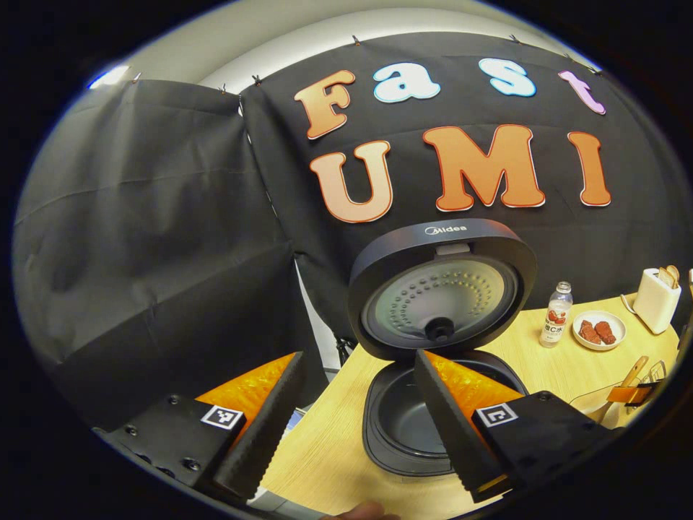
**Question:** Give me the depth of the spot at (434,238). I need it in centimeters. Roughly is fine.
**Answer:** 18

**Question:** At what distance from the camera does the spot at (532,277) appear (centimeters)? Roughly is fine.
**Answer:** 19

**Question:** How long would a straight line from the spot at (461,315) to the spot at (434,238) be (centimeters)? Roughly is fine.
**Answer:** 16

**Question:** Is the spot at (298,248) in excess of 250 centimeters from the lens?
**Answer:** no

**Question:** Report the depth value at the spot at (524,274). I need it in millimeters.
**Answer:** 190

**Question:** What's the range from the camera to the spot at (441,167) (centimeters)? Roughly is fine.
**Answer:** 63

